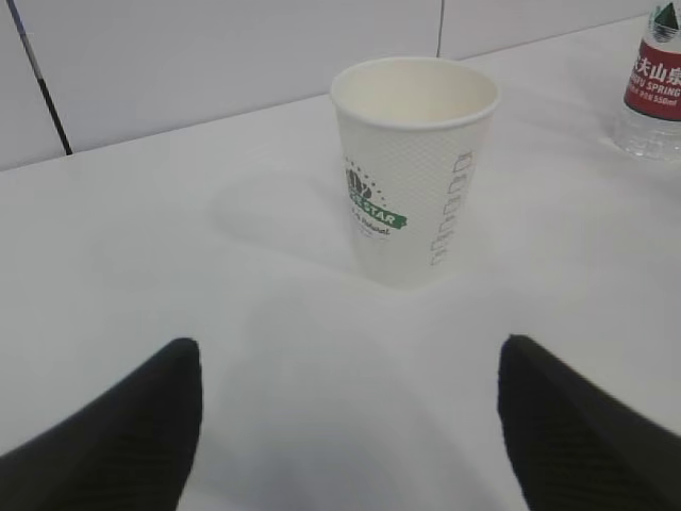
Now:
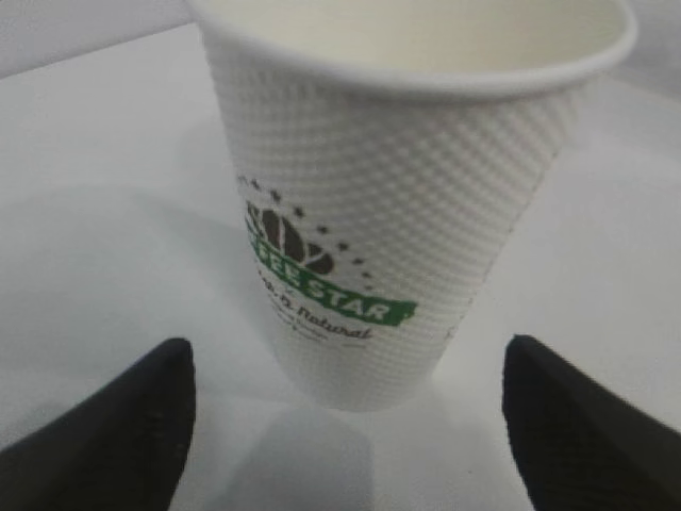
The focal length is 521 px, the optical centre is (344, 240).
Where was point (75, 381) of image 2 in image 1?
[231, 281]
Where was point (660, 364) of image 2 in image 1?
[553, 339]
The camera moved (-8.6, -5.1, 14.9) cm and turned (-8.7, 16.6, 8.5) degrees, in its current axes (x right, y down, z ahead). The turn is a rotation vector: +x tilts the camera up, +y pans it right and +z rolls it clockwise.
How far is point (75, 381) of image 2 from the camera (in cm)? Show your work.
In image 1: (231, 281)
Lens distortion: small
Corrected for the turn = (231, 281) rotated by (8.7, -16.6, -8.5) degrees = (60, 232)
Shift in y = 232 - 381 = -149 px
Pixels from centre = 232 - 240 = -8 px
Depth = (focal length · move down - pixels from centre · move ahead) / shift = (521 · (-5.1) - (-8) · 14.9) / (-149) = (-2657.1 - (-119.2)) / (-149) = -2537.9 / (-149) = 17.0 cm
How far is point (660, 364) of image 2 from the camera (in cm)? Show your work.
In image 1: (553, 339)
Lens distortion: small
Corrected for the turn = (553, 339) rotated by (8.7, -16.6, -8.5) degrees = (396, 236)
Shift in x = 396 - 660 = -264 px
Pixels from centre = 396 - 344 = 52 px
Depth = (focal length · move right - pixels from centre · move ahead) / shift = (521 · (-8.6) - 52 · 14.9) / (-264) = (-4480.6 - 774.8) / (-264) = -5255.4 / (-264) = 19.9 cm
